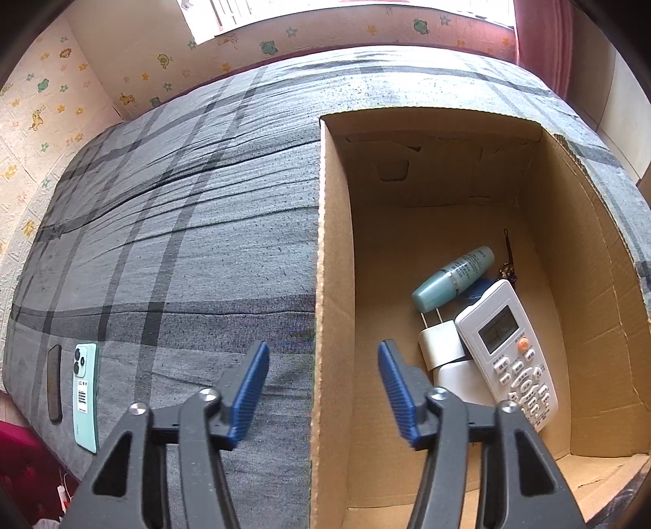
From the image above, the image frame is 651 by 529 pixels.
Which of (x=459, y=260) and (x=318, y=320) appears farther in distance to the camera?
(x=459, y=260)

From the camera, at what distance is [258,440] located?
6.66 inches

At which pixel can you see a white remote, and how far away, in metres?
(510, 349), 0.121 metres

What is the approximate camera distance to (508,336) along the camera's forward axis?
12.2 cm

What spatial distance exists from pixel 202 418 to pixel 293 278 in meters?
0.18

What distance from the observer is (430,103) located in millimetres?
339

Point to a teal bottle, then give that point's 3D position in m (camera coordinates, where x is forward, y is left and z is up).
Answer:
(452, 272), at (0.178, -0.103, 0.007)

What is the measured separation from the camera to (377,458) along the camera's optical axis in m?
0.15

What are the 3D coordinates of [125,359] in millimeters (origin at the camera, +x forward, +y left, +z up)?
(221, 235, -93)

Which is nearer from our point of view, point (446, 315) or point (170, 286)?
point (446, 315)

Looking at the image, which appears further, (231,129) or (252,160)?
(231,129)

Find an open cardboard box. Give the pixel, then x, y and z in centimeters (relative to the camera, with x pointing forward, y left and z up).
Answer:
(332, 252), at (11.9, -0.5, 1.4)

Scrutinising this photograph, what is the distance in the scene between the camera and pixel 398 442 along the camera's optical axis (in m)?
0.15

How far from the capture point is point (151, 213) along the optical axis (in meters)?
0.34

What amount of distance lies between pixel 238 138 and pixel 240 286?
319mm

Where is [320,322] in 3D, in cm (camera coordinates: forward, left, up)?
(9.4, 0.0, -1.6)

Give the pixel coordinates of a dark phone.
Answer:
(54, 383)

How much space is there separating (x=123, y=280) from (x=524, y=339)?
1.469 feet

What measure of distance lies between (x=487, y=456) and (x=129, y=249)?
452mm

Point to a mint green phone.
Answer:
(85, 394)

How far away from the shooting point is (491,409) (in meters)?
0.07

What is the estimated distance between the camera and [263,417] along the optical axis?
0.18m
